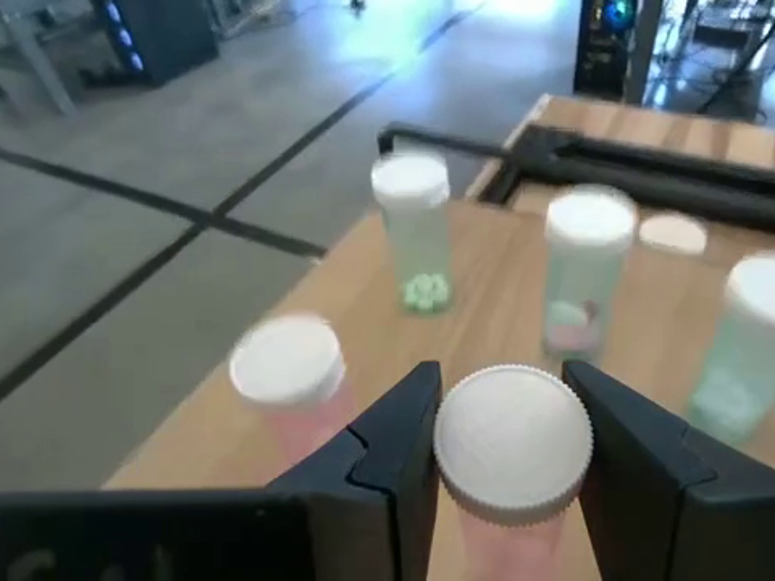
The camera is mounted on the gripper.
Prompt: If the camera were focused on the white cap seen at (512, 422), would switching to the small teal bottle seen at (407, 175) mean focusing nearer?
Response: no

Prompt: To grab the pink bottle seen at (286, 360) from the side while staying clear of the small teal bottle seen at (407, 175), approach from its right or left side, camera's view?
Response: left

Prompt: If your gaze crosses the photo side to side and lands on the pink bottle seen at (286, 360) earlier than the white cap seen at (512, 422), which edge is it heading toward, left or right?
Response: right

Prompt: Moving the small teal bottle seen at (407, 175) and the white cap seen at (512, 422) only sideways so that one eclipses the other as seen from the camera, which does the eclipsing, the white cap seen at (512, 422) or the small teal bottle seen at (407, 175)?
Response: the white cap

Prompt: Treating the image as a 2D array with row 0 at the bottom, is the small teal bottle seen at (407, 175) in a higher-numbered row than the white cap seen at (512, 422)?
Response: yes

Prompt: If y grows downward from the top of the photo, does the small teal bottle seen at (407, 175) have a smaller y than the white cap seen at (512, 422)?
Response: yes

